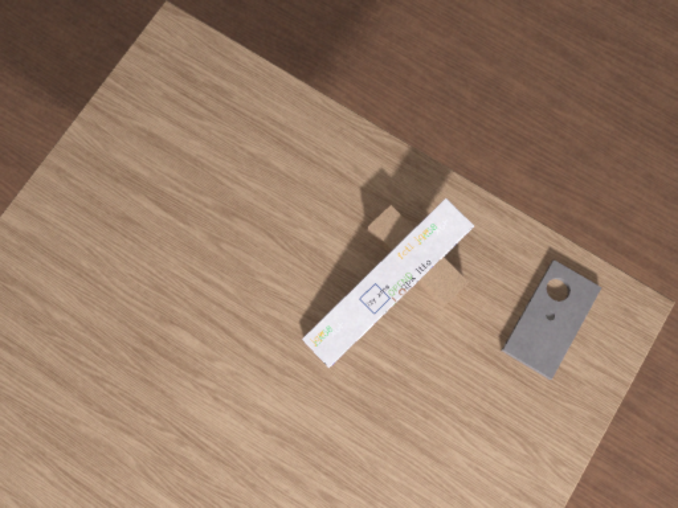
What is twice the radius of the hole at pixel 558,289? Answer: 3.1 cm
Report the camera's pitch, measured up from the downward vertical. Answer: 12°
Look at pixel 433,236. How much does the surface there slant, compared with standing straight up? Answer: 79°
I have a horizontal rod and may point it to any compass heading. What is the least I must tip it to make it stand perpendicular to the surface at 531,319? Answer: 89°
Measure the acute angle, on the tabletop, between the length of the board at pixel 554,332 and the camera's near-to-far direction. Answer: 32°
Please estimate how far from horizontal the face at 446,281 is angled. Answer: 0°
